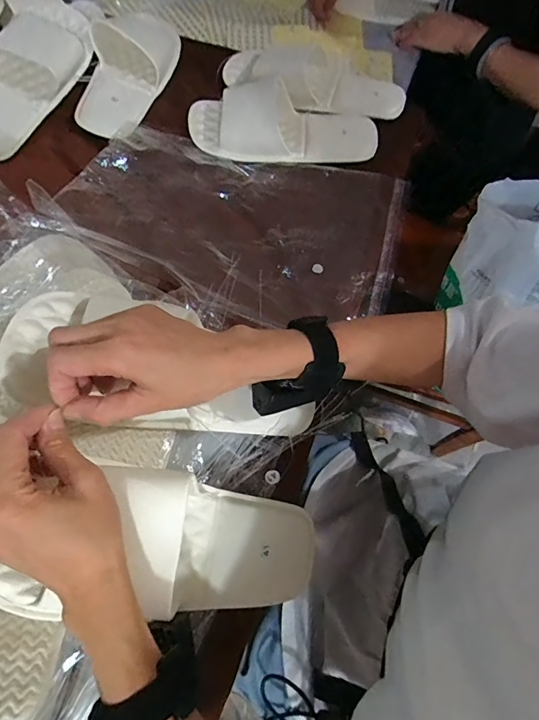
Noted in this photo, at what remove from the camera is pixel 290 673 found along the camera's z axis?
49.7cm

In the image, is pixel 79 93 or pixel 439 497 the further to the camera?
pixel 79 93

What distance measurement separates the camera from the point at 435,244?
3.328 feet

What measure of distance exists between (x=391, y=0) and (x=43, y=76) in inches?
30.83

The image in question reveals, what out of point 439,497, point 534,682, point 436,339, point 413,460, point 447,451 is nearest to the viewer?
point 534,682

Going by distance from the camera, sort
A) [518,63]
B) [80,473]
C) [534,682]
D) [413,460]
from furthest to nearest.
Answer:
[518,63] > [413,460] > [80,473] > [534,682]

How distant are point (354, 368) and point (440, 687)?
0.674 feet

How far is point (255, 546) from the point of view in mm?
367

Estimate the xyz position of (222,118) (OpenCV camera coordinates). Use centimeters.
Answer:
(-6.1, -31.8, 55.8)

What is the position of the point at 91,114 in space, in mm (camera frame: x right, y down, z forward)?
(-238, -328, 573)

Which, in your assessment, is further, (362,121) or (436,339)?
(362,121)

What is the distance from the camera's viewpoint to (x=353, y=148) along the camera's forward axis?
0.555 m

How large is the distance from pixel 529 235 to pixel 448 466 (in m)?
0.367

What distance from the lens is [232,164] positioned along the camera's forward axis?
543 mm

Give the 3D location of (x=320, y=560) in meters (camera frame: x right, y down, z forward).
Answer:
(0.070, 0.269, 0.547)

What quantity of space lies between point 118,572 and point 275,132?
0.516 meters

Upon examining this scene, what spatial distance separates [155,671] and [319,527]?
0.360 meters

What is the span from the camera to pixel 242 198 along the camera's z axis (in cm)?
52.6

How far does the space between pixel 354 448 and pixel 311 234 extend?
0.320 m

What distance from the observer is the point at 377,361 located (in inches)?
12.92

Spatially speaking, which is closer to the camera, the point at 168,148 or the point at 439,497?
the point at 439,497

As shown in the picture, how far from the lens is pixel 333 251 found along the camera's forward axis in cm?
49.5

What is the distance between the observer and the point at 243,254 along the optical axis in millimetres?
488
